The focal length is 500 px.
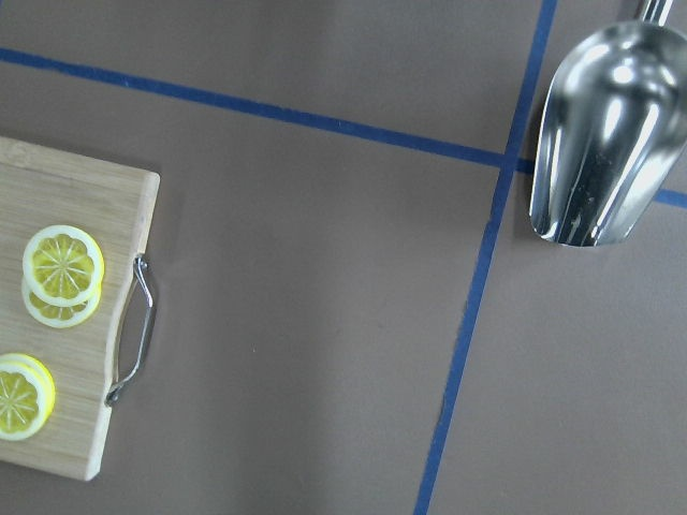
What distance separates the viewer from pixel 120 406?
386 millimetres

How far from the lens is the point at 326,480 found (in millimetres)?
382

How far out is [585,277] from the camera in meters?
0.363

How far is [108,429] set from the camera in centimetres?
38.8

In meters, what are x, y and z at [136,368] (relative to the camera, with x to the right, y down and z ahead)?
(-0.158, 0.086, 0.378)

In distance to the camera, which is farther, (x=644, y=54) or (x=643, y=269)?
(x=643, y=269)

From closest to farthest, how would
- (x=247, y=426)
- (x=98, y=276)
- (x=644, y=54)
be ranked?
(x=644, y=54) < (x=98, y=276) < (x=247, y=426)

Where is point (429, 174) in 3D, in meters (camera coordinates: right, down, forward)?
(0.062, -0.060, 0.364)

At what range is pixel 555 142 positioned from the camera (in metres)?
0.340

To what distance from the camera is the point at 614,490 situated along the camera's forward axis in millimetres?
371

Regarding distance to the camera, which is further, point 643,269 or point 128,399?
point 128,399

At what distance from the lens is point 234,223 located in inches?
14.71

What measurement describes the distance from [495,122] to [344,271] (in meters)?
0.155

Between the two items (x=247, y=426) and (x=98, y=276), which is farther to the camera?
(x=247, y=426)

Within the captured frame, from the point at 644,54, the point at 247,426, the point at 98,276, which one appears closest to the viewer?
the point at 644,54

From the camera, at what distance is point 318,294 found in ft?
1.227

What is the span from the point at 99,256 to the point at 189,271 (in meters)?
0.063

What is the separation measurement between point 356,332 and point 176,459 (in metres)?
0.174

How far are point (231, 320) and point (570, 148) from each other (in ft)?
0.894

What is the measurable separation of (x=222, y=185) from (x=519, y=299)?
0.775 ft

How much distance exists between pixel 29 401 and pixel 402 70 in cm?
36.6

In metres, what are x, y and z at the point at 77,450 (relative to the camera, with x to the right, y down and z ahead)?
(-0.202, 0.147, 0.375)

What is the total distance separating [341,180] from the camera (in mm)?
368
